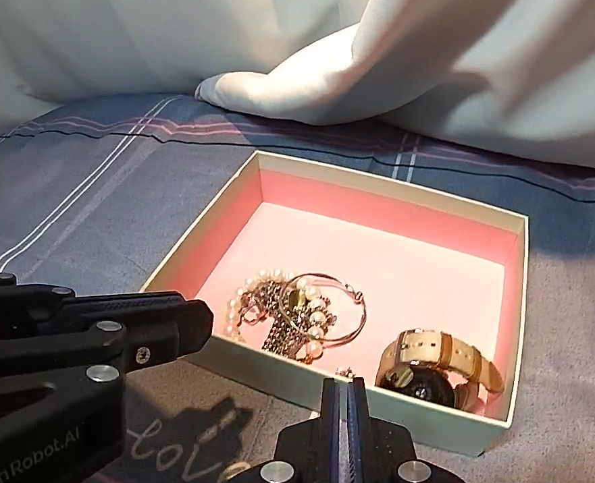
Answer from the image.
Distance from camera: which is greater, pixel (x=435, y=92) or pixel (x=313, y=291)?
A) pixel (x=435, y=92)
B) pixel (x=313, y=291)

A

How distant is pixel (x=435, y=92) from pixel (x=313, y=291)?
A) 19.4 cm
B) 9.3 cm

A

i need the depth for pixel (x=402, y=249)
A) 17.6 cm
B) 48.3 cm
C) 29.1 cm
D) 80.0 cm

C

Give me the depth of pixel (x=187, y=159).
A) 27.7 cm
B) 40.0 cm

B

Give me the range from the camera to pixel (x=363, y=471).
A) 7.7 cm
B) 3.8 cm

A

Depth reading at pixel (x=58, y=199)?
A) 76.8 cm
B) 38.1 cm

B

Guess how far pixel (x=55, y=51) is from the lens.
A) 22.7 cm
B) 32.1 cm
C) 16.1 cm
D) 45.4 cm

D

